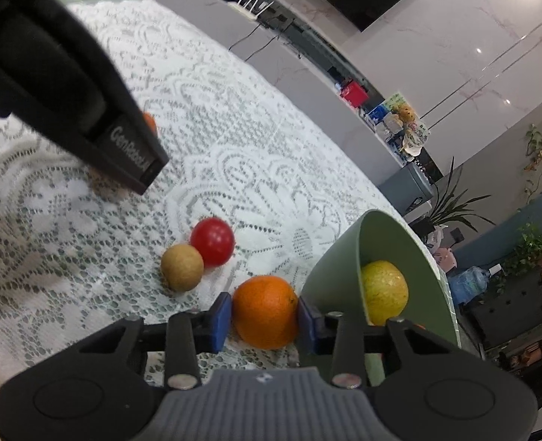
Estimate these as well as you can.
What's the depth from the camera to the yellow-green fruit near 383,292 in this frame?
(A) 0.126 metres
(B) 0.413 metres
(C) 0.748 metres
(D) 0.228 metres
D
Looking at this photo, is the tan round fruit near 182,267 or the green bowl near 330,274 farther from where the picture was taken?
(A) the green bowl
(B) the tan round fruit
A
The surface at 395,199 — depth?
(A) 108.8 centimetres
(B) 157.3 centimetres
B
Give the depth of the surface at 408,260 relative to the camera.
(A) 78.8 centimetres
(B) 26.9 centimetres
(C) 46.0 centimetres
B
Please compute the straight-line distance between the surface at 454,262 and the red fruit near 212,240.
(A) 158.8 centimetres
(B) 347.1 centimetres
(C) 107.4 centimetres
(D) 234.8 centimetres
D
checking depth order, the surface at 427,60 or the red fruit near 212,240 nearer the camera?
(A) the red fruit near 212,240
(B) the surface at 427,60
A
